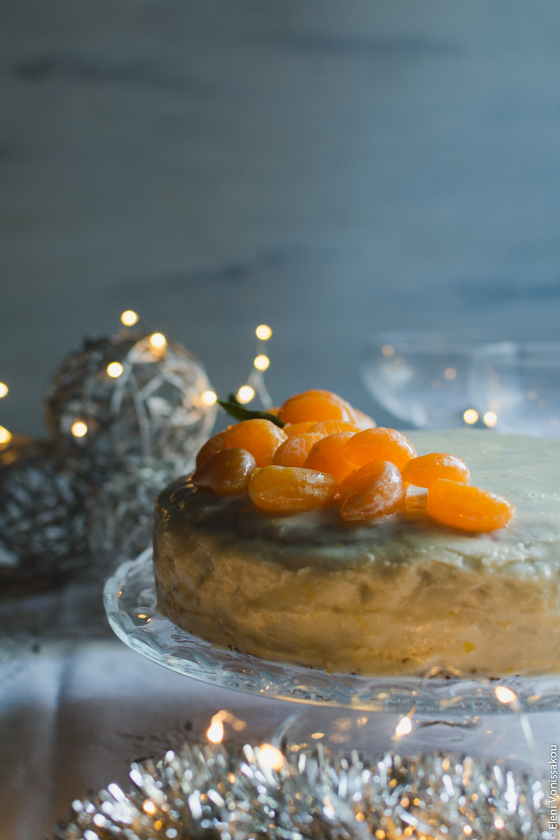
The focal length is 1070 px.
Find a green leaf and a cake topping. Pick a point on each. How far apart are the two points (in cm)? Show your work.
Green leaf: at (246, 412), depth: about 52.7 cm
Cake topping: at (341, 469), depth: about 44.5 cm
Offset across the image: about 4.9 cm
Depth offset = 52.7 - 44.5 = 8.2 cm
Straight-line distance = sqrt(offset across the image^2 + depth offset^2) = sqrt(4.9^2 + 8.2^2) = 9.6 cm
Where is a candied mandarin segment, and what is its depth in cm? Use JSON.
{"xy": [467, 507], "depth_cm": 41.9}
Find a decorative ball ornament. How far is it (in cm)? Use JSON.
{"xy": [131, 402], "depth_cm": 71.4}
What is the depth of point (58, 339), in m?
0.968
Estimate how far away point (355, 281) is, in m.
0.976
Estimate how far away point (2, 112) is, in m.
0.909
